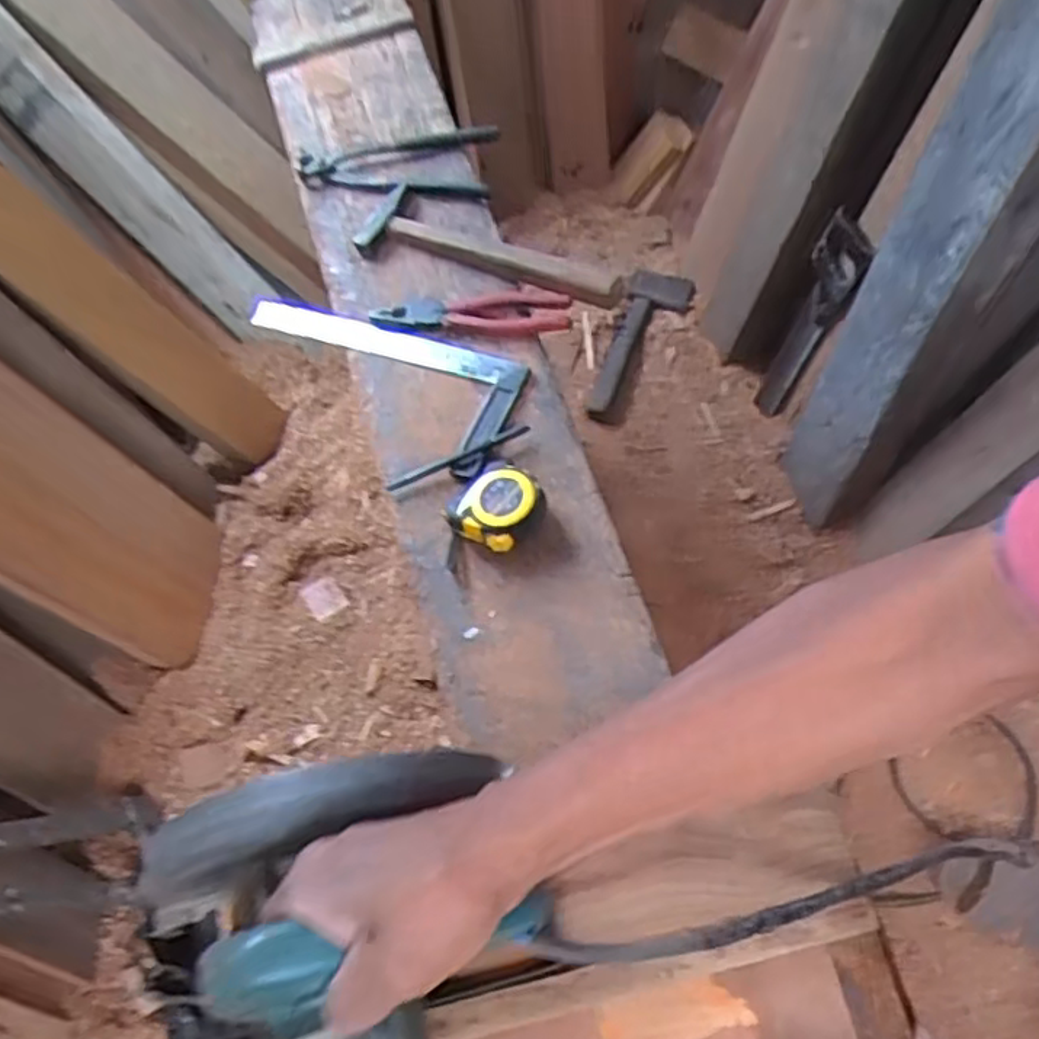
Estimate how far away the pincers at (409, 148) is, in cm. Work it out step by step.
Opposite edges: (297, 170), (499, 136)
Physical span parallel to the image plane ≈ 22.2 cm
Span in the image = √((499 − 297)² + (170 − 136)²) = 205 px
Focal length ≈ 850 px
Distance = focal length × physical span / span in the image = 850 × 22.2 / 205 = 92.0 cm
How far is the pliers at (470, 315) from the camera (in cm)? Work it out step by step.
Opposite edges: (368, 319), (574, 303)
Physical span parallel to the image plane ≈ 20.3 cm
Span in the image = √((574 − 368)² + (319 − 303)²) = 207 px
Distance = focal length × physical span / span in the image = 850 × 20.3 / 207 = 83.4 cm
